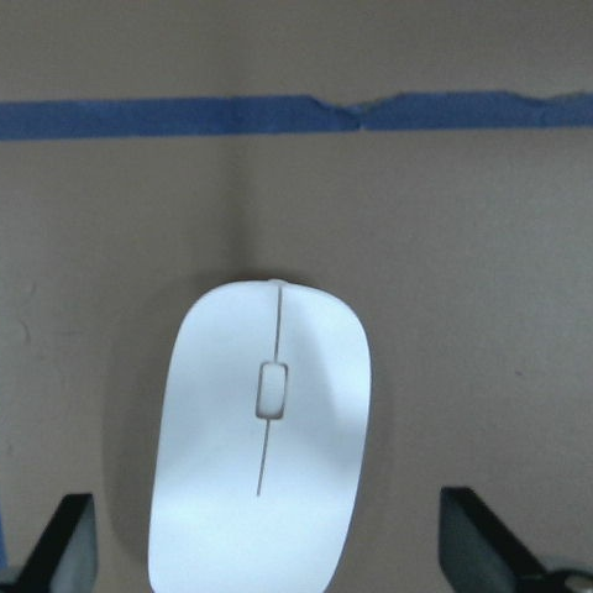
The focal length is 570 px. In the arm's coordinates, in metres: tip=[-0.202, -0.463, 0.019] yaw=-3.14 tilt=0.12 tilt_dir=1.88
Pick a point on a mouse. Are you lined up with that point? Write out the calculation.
Mouse: at (262, 433)
Where the gripper would land: (261, 492)
Offset right in the picture ≈ 0.000 m
Offset up in the picture ≈ 0.019 m
Picture right, in the arm's axes = (cos(yaw), sin(yaw)) = (cos(-3.14), sin(-3.14)) = (-1.000, -0.002)
Picture up, in the arm's axes = (-sin(yaw), cos(yaw)) = (0.002, -1.000)
Move = offset right * picture right + offset up * picture up = 0.000 * (-1.000, -0.002) + 0.019 * (0.002, -1.000) = (0.000, -0.019) m
Goal = tip + move = (-0.202, -0.463) + (0.000, -0.019) = (-0.202, -0.482) m
Distance to move = sqrt(0.000^2 + (-0.019)^2) = 0.019 m
Lined up (within 0.02 m)? 0.019 < 0.02, so yes
